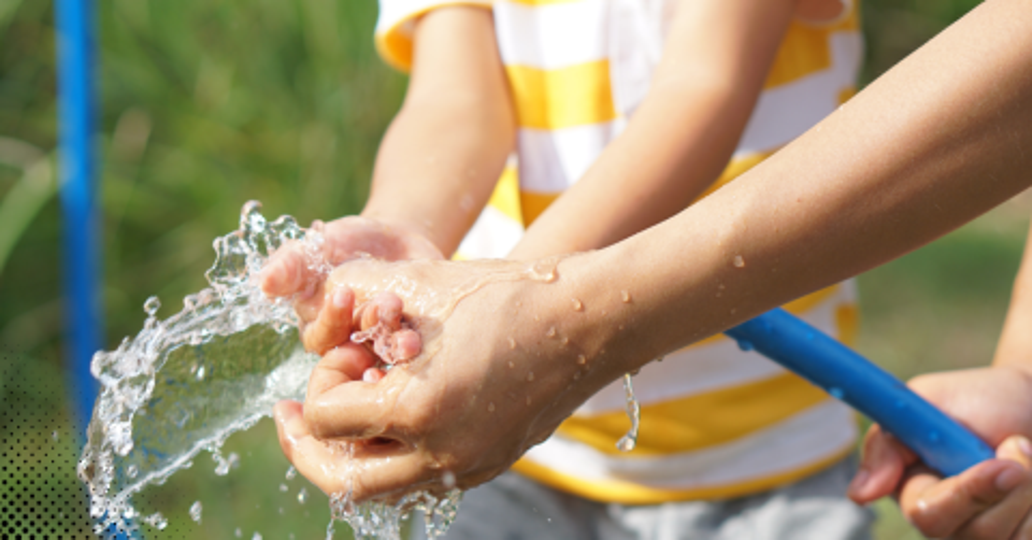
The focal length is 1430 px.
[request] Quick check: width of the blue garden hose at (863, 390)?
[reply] 20 mm
